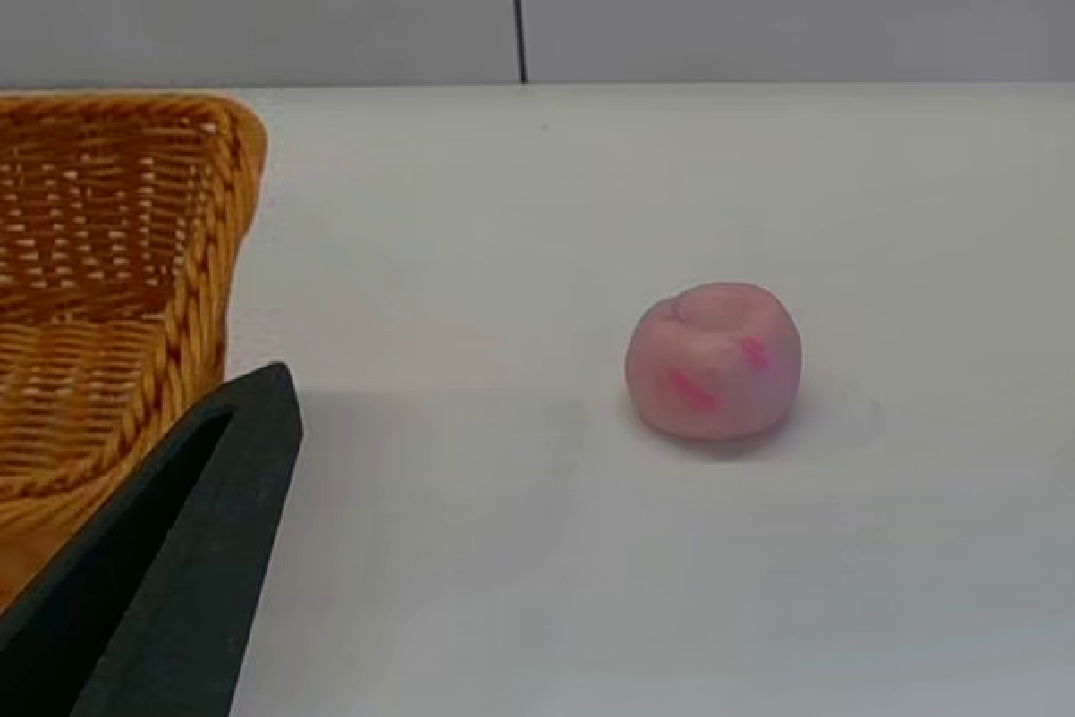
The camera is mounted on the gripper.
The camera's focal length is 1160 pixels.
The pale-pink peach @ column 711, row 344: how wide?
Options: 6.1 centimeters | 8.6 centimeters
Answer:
6.1 centimeters
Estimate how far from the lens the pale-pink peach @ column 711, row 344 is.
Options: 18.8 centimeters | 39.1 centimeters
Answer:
39.1 centimeters
